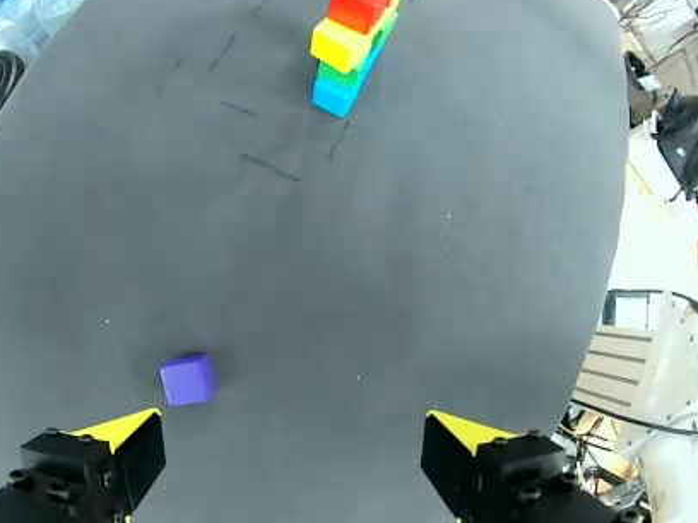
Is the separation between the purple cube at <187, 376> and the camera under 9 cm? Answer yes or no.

no

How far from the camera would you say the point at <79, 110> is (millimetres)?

about 241 mm

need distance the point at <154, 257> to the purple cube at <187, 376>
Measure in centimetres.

about 9.7 cm

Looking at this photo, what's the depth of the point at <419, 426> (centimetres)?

about 27.7 cm

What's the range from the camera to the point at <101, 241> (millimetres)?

about 238 mm

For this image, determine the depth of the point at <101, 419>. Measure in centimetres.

about 22.2 cm

